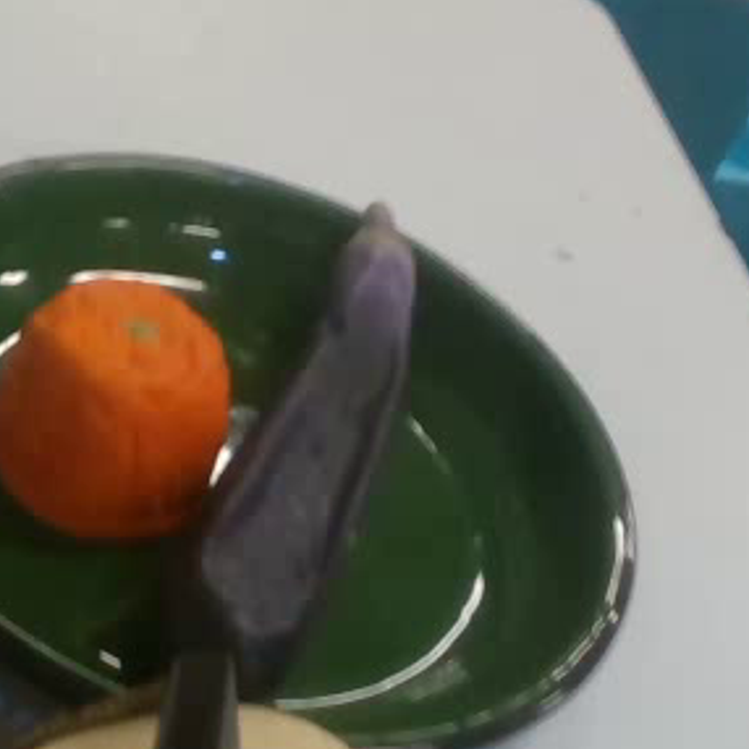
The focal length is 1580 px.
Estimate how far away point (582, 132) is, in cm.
67.7
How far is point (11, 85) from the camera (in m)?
0.561
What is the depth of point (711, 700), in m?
0.453
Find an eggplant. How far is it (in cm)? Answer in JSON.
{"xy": [289, 501], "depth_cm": 39.5}
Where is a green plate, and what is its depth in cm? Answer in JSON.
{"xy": [480, 595], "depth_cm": 44.4}
